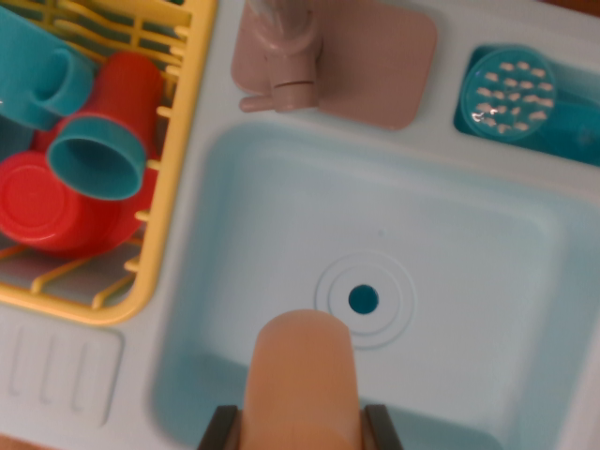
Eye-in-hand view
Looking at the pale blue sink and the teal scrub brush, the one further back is the pale blue sink.
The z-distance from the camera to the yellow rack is twenty-seven centimetres.
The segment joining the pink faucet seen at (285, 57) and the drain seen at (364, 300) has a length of seventeen centimetres.
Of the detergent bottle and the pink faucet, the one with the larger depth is the pink faucet.
